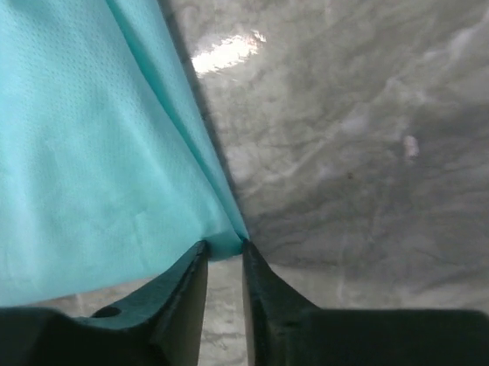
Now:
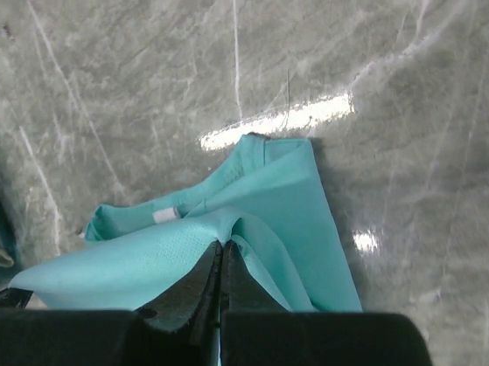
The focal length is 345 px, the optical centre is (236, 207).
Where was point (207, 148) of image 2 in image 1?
out of view
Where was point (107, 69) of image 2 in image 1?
out of view
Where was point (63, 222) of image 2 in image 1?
out of view
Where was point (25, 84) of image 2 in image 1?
out of view
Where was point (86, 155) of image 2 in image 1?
out of view
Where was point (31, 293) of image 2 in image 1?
out of view
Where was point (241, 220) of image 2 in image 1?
moved
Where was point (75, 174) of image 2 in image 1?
out of view
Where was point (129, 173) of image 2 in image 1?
out of view
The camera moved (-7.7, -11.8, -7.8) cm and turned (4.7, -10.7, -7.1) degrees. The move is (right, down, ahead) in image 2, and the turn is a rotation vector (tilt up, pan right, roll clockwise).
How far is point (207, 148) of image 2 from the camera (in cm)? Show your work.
Same point in image 1: out of view, so can't triangulate
Depth by eye ≈ 23.4 cm
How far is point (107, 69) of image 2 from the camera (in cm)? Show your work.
Same point in image 1: out of view, so can't triangulate
Depth by eye ≈ 26.0 cm
